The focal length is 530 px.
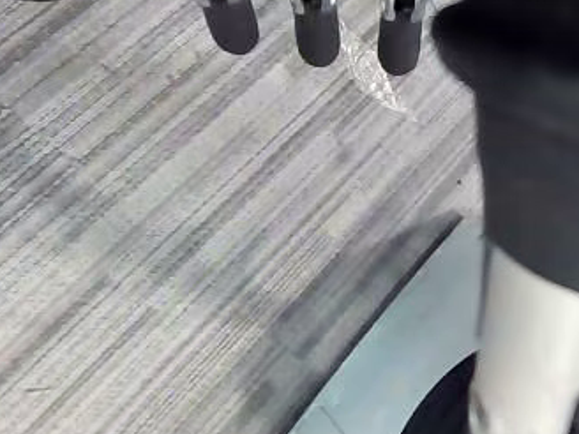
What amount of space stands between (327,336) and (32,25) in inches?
21.56

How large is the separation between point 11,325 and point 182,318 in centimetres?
17.5

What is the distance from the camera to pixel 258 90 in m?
0.657

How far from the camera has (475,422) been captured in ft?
0.295

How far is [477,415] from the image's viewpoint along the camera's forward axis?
0.293ft

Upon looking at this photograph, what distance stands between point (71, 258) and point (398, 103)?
17.68 inches

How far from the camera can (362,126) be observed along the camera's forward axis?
2.403ft

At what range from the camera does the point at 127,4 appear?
570 millimetres

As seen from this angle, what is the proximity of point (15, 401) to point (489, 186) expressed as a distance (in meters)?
0.704

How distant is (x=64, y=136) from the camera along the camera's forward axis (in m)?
0.592

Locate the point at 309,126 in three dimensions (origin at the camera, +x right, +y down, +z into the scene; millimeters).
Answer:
(27, -120, 700)

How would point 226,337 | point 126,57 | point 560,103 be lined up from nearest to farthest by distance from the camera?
point 560,103, point 126,57, point 226,337

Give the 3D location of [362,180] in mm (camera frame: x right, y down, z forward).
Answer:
(106, -52, 762)

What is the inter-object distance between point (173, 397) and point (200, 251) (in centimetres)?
19.5

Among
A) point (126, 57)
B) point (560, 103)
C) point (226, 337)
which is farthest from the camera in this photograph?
point (226, 337)

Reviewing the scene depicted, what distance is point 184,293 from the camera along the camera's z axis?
2.313 feet

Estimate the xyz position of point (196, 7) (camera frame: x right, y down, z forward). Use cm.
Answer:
(-10.2, -23.3, 59.7)

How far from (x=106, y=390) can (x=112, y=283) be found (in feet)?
0.441

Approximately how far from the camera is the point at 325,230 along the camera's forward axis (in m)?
0.761

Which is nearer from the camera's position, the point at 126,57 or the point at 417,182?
the point at 126,57

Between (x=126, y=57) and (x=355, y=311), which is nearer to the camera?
(x=126, y=57)

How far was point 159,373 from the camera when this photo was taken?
72.6 cm

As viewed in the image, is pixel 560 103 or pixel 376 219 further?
pixel 376 219
